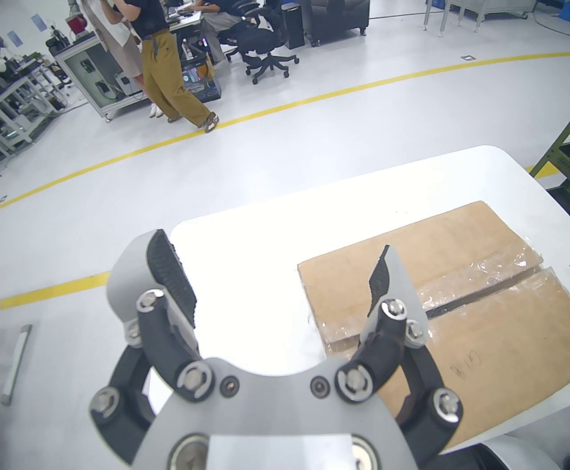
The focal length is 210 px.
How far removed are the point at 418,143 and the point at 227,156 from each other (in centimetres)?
148.7

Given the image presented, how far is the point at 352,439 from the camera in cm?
5.1

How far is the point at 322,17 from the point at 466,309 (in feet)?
12.665

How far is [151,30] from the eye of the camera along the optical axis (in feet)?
4.958

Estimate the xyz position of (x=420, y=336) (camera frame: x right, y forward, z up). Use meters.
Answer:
(0.055, 0.079, -0.038)

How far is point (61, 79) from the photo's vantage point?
3.910m

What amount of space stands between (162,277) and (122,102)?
12.190 feet

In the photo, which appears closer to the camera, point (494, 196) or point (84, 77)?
point (494, 196)

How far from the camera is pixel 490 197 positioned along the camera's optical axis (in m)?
0.482

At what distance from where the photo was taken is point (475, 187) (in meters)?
0.505

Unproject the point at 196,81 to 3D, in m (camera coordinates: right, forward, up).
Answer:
(-0.908, 2.323, 1.753)

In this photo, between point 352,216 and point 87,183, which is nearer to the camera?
point 352,216

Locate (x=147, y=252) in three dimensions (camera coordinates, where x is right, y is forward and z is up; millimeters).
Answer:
(-57, 93, -7)

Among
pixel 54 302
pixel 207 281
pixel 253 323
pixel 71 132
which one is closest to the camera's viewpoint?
pixel 253 323

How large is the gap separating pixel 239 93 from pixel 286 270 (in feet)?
8.702

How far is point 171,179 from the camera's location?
1.808 m

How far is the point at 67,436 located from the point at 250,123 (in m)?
2.517

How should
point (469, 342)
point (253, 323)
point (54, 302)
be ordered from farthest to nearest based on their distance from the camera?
point (54, 302), point (253, 323), point (469, 342)

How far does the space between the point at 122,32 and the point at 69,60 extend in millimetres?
1054

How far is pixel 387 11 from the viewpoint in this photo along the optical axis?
3258 mm

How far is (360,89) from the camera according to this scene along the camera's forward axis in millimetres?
2041

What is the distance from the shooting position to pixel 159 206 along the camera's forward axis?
5.424 ft

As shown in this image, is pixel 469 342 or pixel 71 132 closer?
pixel 469 342
